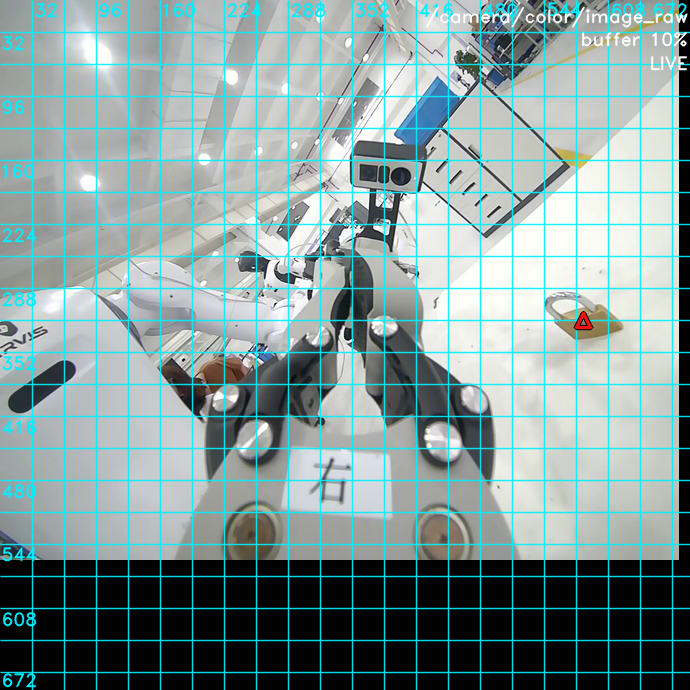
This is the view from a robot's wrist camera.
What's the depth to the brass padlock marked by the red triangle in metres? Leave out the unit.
0.226

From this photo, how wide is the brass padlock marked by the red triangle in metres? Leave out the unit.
0.064

